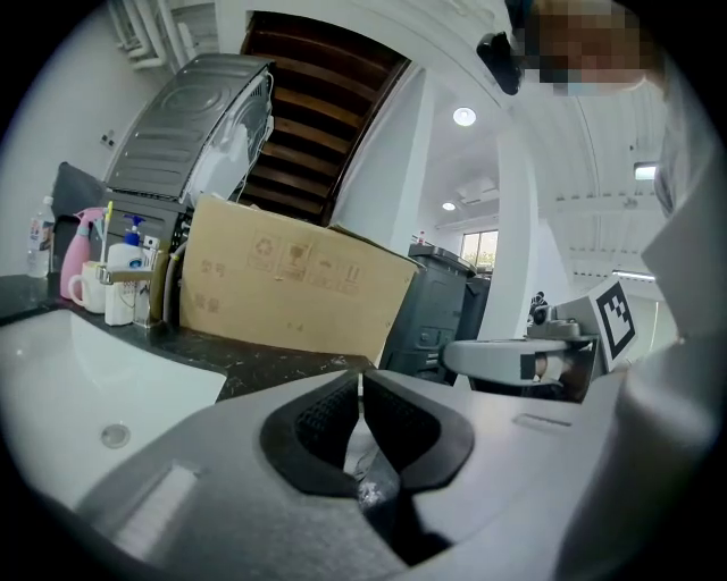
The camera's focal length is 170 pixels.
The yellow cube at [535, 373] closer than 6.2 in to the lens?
I'd need a view that shows the yellow cube, and this one doesn't.
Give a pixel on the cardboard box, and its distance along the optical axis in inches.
[284, 301], 13.0 in
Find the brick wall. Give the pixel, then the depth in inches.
I don't see any brick wall in this image.
